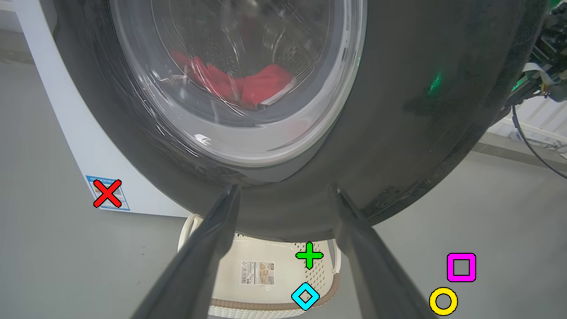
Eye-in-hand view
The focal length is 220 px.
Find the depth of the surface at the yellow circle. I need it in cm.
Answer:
Approximately 61.1 centimetres
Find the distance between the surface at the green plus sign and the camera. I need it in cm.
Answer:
Approximately 55.0 centimetres
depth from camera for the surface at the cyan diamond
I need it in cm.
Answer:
Approximately 50.0 centimetres
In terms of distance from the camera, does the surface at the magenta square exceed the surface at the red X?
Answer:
Yes
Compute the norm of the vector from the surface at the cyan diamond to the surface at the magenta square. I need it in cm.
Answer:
Approximately 61.9 centimetres
